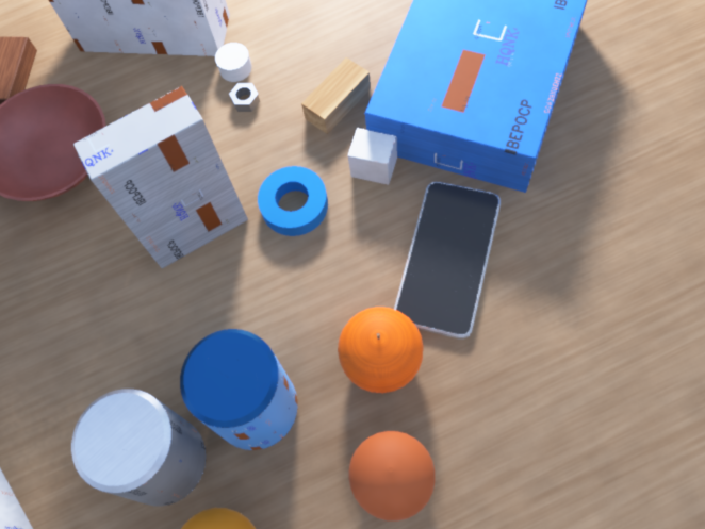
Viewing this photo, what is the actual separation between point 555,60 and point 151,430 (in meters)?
0.472

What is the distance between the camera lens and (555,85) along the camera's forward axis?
68.4 cm

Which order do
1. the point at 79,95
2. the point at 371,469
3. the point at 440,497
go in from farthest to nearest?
the point at 79,95, the point at 440,497, the point at 371,469

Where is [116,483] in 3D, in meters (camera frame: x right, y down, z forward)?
(-0.165, 0.154, 0.532)

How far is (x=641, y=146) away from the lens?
727mm

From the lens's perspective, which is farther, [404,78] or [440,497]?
[404,78]

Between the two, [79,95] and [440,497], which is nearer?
[440,497]

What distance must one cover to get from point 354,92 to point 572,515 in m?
0.428

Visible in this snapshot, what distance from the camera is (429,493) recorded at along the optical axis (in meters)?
0.579

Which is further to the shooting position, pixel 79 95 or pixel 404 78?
pixel 79 95

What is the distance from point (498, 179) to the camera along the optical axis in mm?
711

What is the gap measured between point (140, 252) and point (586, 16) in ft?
1.678

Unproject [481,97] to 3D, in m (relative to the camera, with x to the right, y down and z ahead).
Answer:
(0.116, -0.150, 0.685)

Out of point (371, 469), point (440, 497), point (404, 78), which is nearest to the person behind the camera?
point (371, 469)

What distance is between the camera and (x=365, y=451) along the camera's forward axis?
581 millimetres

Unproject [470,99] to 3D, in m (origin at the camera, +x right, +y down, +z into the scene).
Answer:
(0.106, -0.148, 0.685)

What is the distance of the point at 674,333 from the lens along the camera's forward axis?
0.656 metres

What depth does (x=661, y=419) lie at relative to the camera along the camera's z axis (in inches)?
24.81

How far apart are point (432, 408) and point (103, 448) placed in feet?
0.876

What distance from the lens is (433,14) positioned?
0.725 meters

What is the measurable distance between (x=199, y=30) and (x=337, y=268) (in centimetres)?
28.9

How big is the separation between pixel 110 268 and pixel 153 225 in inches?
4.01

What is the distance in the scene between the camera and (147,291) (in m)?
0.707
